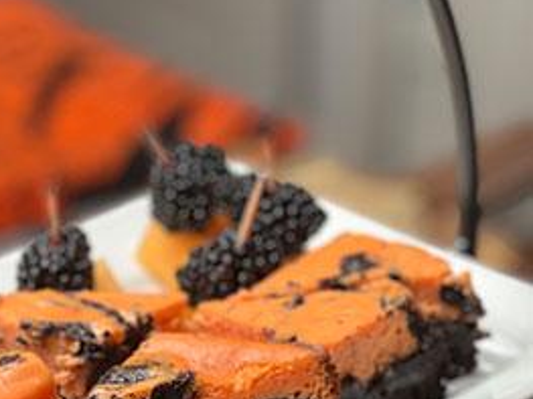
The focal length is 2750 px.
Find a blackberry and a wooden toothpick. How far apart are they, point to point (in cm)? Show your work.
Blackberry: at (278, 213), depth ≈ 64.3 cm
Wooden toothpick: at (250, 211), depth ≈ 64.0 cm
Offset across the image ≈ 0.7 cm
Depth offset = 64.3 − 64.0 = 0.3 cm
Straight-line distance = √(offset across the image² + depth offset²) = √(0.7² + 0.3²) = 0.8 cm
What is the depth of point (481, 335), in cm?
62.7
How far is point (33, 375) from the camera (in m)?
0.571
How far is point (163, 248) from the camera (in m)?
0.663
